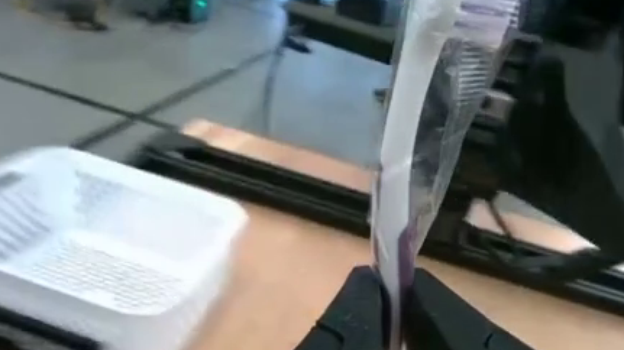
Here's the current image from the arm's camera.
deeper object, the surface at (13, 120) vs the surface at (86, 23)	The surface at (86, 23)
front-most of the surface at (248, 295), the surface at (516, 169)	The surface at (516, 169)
the surface at (521, 245) vs the surface at (83, 305) closest	The surface at (83, 305)
viewer distance to the surface at (620, 323)	48.2 cm
direct distance the surface at (86, 23)–the surface at (516, 169)	453.2 cm
